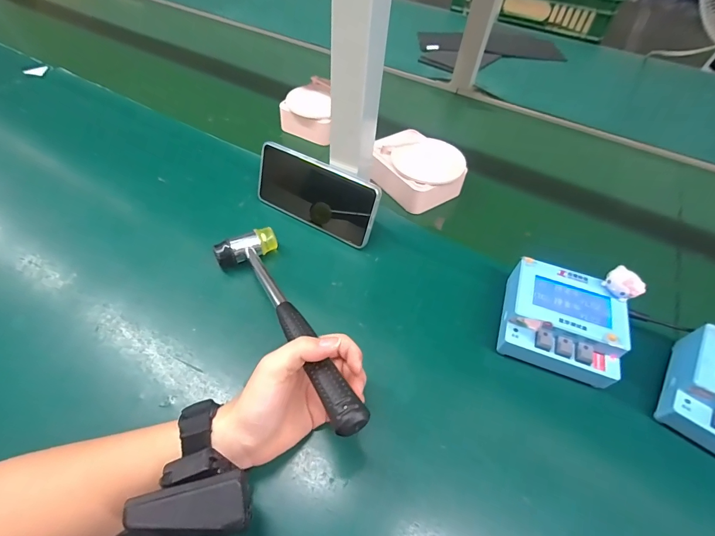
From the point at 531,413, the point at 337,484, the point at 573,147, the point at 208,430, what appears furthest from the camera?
the point at 573,147

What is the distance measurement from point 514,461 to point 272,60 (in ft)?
5.74

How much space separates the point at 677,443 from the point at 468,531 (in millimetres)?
204

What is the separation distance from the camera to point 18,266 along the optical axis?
15.52 inches

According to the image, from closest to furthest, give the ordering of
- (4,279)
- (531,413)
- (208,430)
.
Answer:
(208,430), (531,413), (4,279)

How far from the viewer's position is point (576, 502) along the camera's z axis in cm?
28.6

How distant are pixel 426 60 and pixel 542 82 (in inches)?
9.76

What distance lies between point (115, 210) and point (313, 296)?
0.29m

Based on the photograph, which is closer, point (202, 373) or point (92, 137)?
point (202, 373)

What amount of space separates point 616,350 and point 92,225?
0.59 meters

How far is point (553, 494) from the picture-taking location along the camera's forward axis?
0.945 feet

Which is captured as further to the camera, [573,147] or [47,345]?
[573,147]

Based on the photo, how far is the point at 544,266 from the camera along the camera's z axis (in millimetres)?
376

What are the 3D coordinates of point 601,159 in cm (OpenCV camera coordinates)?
(43.2, -19.3, 65.7)

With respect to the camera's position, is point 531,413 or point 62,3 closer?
point 531,413

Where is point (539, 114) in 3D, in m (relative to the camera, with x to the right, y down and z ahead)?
(0.345, -0.290, 0.701)

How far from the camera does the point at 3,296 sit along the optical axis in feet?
1.22

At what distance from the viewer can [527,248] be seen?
475mm

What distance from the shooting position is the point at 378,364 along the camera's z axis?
0.35 metres

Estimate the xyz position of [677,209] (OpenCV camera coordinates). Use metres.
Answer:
(0.480, -0.087, 0.559)

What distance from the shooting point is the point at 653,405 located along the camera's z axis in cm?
34.0

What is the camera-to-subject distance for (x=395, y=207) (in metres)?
0.51

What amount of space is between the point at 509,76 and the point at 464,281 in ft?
1.95
